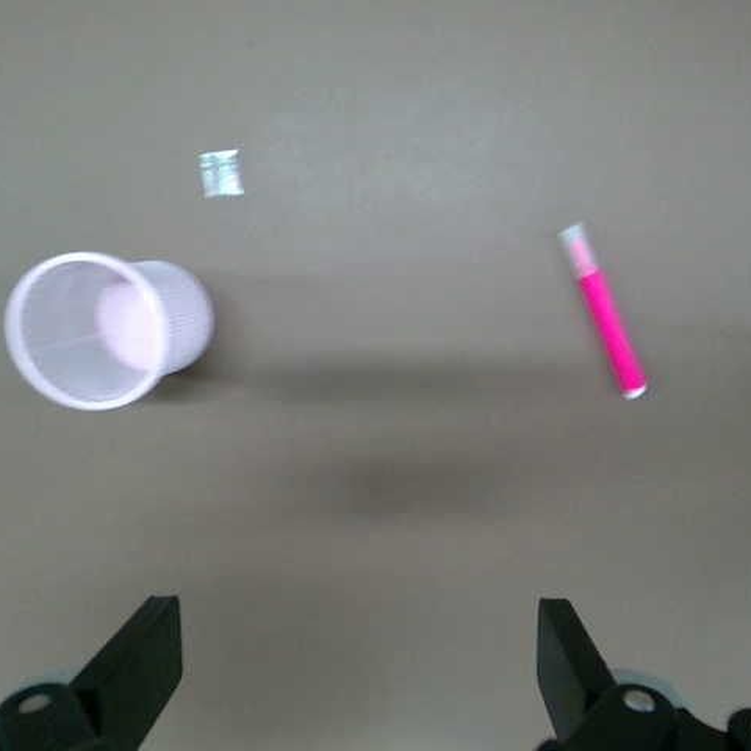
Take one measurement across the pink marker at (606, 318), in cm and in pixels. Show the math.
True span ≈ 13.2 cm
Opposite edges: (569, 227), (637, 395)
Span in the image = sqrt((637 - 569)^2 + (395 - 227)^2) = 181 px
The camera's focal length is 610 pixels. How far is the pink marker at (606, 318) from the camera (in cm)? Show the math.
Distance from the camera = focal length * true span / span in the image = 610 * 13.2 / 181 = 44.5 cm
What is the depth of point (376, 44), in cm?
39.4
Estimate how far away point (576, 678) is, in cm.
11.5
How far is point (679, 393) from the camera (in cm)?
44.6
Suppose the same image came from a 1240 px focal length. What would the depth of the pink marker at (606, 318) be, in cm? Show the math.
Distance from the camera = focal length * true span / span in the image = 1240 * 13.2 / 181 = 90.4 cm
